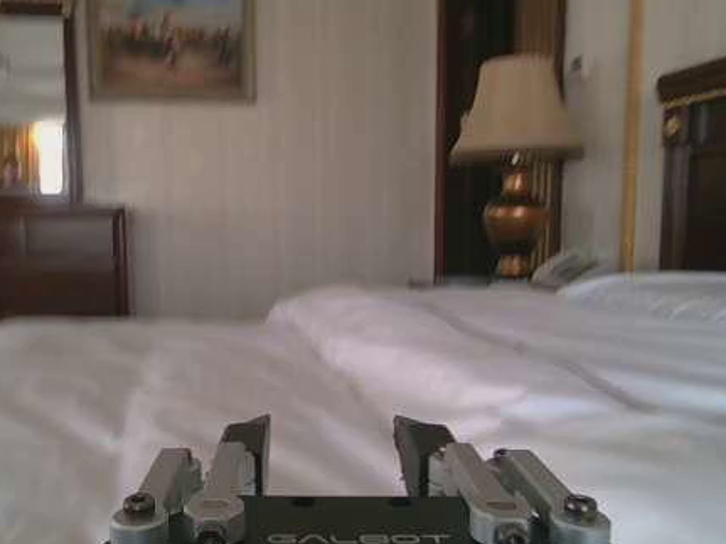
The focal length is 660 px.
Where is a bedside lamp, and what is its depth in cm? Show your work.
Pixel: (516, 123)
Edge pixels: (487, 233), (550, 58)
Apparent size = sqrt((550 - 487)^2 + (233 - 58)^2) = 186 px
Actual size: about 59.3 cm
Distance = focal length * actual size / apparent size = 660 * 59.3 / 186 = 210.4 cm
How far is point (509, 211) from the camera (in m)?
2.155
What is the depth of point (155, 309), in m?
3.286
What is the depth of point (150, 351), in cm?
100.9
